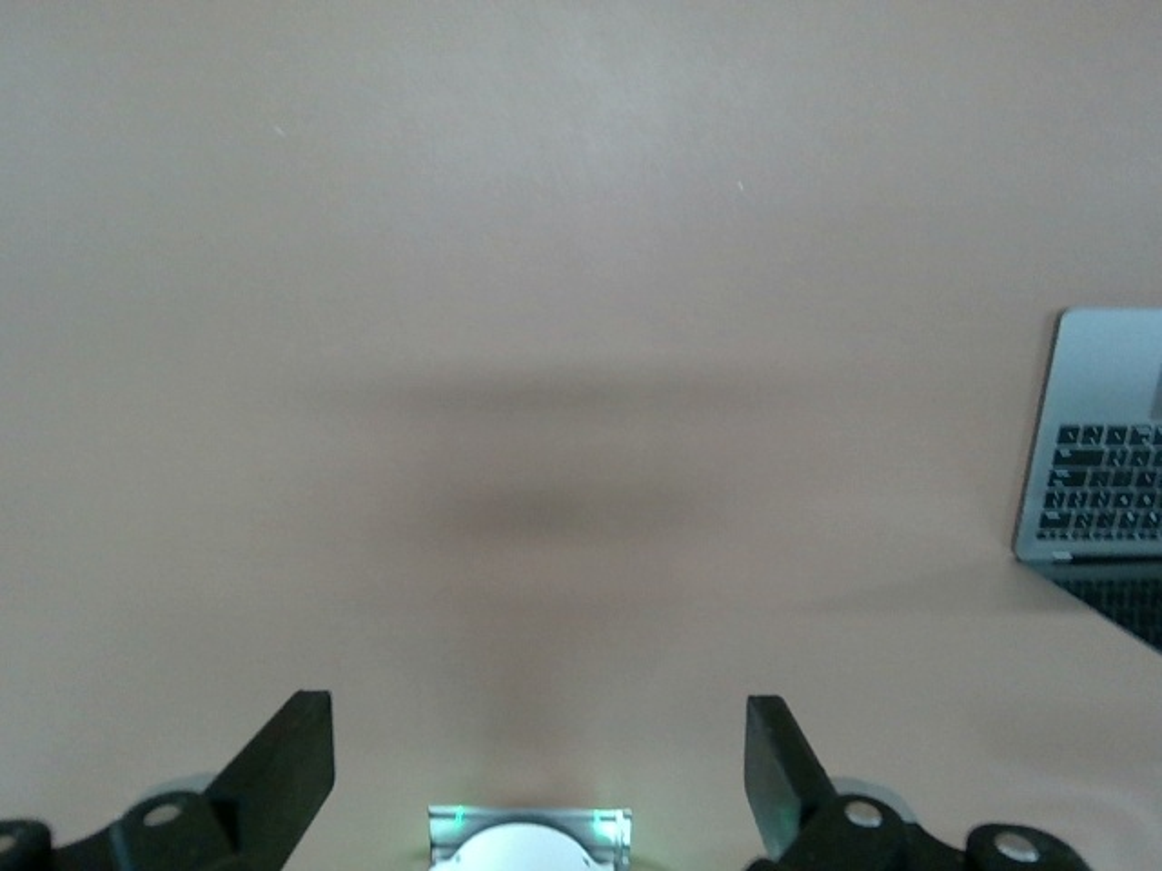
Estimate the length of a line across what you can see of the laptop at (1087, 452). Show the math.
Physical size ≈ 24.3 cm
Opposite edges: (1087, 309), (1087, 603)
Apparent size = 603 - 309 = 294 px
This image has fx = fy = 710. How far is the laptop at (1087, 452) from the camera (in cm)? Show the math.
Depth = focal length * physical size / apparent size = 710 * 24.3 / 294 = 58.7 cm
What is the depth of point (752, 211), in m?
0.507
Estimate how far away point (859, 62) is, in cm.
47.8
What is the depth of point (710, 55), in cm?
47.6
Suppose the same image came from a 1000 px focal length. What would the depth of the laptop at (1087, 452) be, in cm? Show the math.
Depth = focal length * physical size / apparent size = 1000 * 24.3 / 294 = 82.7 cm
